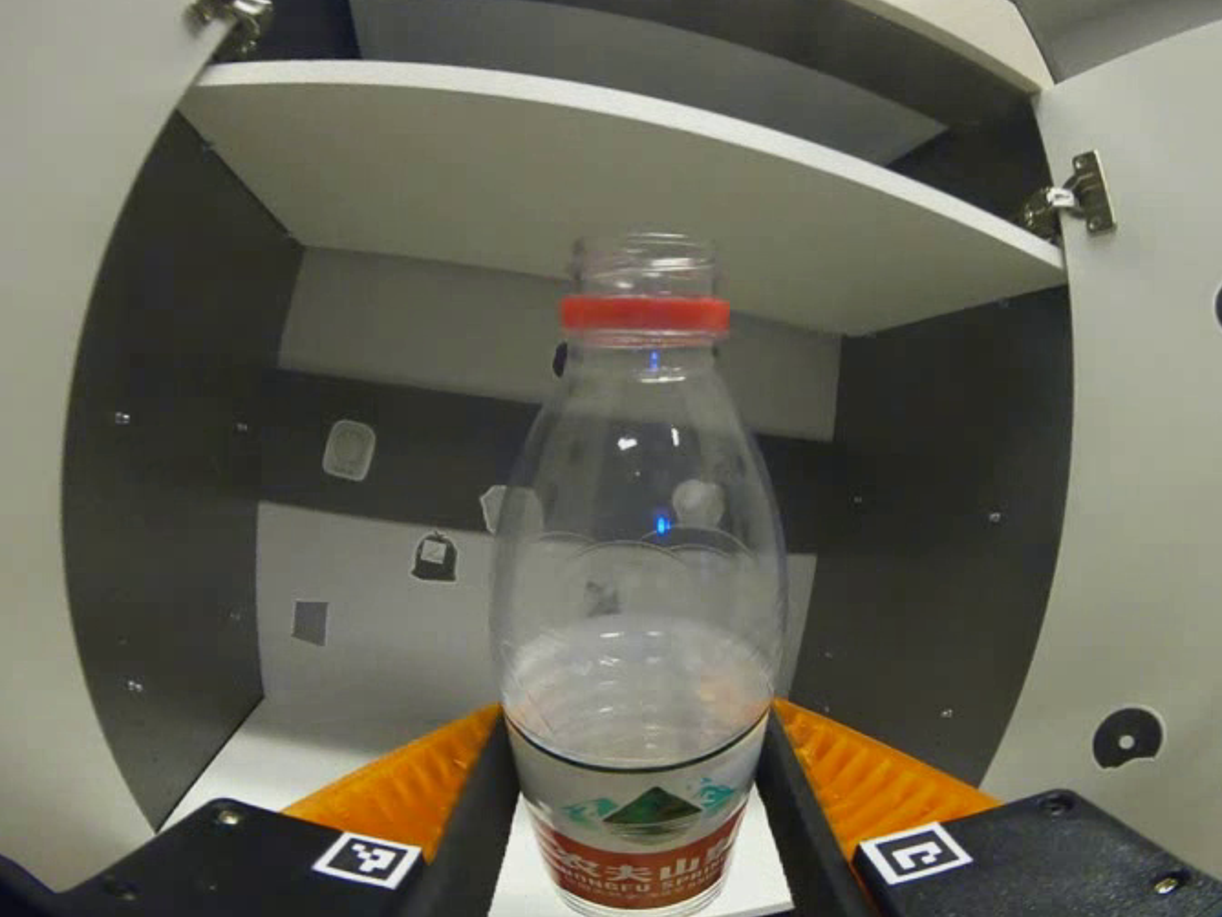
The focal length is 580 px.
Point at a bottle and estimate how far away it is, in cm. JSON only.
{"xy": [643, 614], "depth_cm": 8.7}
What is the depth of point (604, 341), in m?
0.093
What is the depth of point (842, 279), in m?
0.362
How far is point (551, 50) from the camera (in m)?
0.324
